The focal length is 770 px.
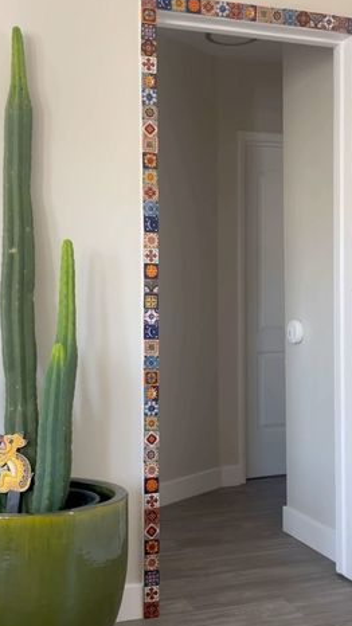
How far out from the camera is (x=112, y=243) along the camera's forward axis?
8.45 feet

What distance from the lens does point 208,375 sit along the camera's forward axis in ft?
14.7

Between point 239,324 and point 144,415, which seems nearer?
point 144,415

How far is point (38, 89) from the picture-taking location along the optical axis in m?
2.49

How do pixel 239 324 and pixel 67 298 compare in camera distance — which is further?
pixel 239 324

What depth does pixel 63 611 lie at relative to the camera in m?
1.99

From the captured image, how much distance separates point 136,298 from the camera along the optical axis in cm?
261

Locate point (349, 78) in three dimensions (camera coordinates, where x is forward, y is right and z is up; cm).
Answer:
(289, 66, 88)

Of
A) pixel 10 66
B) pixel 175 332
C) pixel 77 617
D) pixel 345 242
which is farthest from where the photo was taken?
pixel 175 332

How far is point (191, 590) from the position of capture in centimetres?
288

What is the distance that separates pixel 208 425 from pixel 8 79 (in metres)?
2.57

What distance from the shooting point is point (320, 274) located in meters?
3.26

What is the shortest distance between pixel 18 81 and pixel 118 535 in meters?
1.39

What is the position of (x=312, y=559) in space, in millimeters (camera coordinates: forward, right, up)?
(3210, 570, -1031)

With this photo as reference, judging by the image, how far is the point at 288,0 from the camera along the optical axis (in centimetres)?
280

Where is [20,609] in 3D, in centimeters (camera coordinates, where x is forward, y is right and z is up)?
(195, -40, -76)

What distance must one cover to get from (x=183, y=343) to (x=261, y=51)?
5.70 feet

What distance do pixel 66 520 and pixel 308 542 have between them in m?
1.71

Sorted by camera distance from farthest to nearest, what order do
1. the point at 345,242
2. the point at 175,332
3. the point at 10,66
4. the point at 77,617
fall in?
1. the point at 175,332
2. the point at 345,242
3. the point at 10,66
4. the point at 77,617

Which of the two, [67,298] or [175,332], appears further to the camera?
[175,332]

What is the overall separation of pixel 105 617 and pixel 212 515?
6.14ft

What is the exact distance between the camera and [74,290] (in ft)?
7.58

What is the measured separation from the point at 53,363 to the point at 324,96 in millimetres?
1782
